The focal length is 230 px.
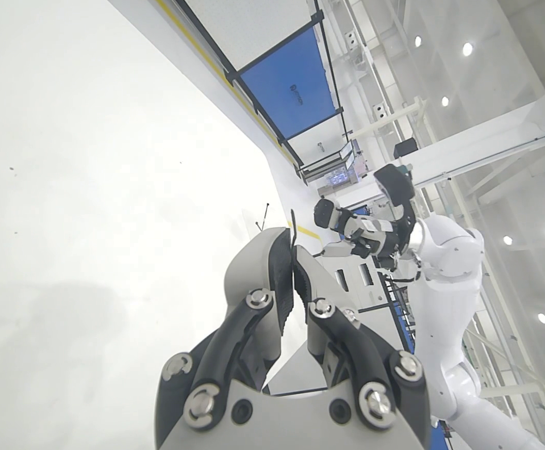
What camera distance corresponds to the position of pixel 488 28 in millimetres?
2489

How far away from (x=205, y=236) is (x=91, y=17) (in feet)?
0.94

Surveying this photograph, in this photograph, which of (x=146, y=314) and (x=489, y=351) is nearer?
(x=146, y=314)

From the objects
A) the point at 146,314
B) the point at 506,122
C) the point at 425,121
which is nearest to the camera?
the point at 146,314

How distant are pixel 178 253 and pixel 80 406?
161 millimetres

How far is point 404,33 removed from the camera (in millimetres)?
3710

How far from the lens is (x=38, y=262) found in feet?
0.58

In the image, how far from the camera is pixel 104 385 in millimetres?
183

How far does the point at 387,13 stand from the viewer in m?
3.93

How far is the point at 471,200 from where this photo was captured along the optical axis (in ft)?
11.72

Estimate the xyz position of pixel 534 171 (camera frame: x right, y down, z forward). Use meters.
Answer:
(3.057, -0.621, 2.488)

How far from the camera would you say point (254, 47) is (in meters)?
1.87

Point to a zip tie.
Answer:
(292,224)

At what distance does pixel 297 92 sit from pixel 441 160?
1791 millimetres

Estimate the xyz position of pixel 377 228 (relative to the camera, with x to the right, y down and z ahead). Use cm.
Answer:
(17.5, 0.8, 36.4)

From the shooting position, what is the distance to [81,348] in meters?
0.18

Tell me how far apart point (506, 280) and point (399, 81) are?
368.8 centimetres

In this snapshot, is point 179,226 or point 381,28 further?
point 381,28
